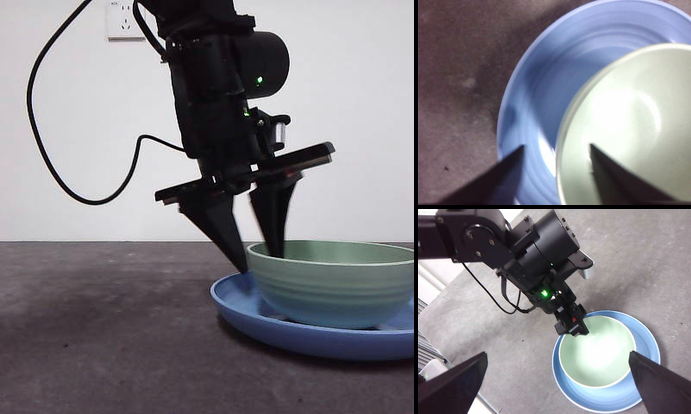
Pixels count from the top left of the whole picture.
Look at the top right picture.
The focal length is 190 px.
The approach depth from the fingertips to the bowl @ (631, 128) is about 0.044 m.
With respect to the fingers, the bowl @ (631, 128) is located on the right.
